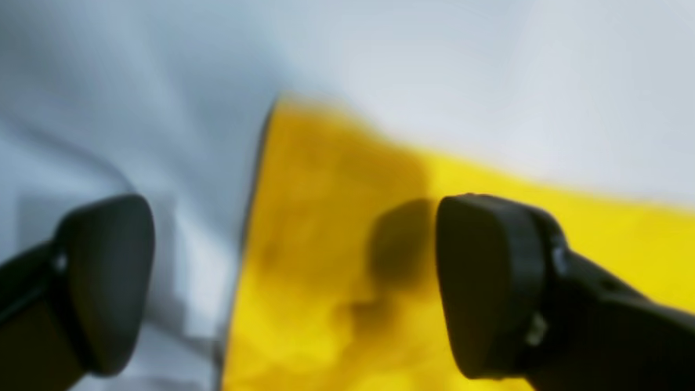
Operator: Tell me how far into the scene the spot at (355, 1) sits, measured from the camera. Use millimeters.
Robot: It's roughly 133 mm from the lens.
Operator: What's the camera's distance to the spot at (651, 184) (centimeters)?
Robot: Its depth is about 13.6 cm.
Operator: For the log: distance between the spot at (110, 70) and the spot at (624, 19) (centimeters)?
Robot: Around 15.5 cm, point to point.
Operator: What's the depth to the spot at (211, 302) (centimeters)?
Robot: About 12.2 cm from the camera.
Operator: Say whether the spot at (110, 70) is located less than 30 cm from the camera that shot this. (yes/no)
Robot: Yes.
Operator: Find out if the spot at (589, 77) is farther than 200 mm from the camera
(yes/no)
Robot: No.
